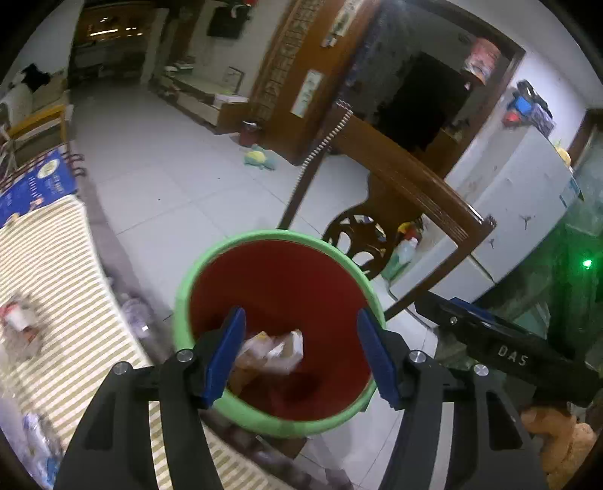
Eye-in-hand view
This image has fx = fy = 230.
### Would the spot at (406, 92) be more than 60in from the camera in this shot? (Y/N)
Y

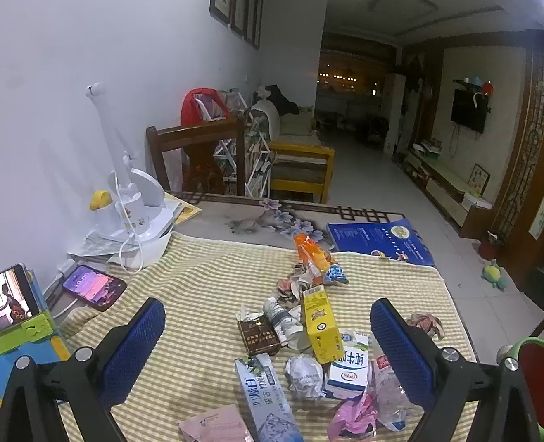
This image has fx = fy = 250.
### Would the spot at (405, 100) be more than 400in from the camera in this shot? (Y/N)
N

